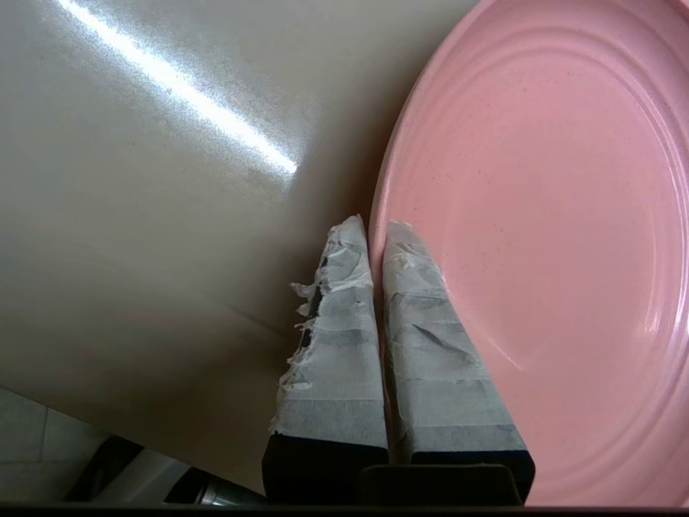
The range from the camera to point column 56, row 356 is 120 mm.
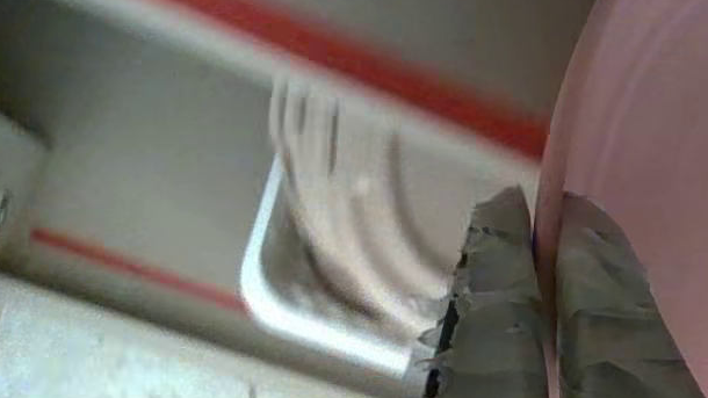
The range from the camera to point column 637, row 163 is 155 mm.
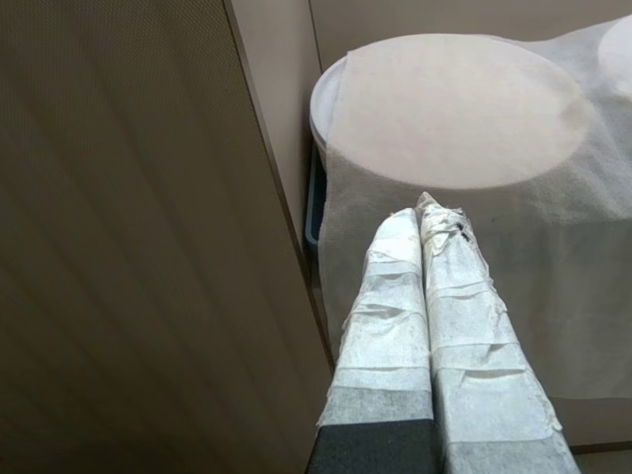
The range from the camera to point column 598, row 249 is 374 mm.
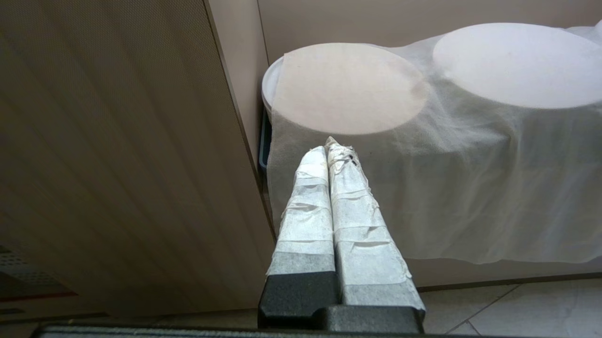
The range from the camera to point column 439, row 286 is 681 mm.
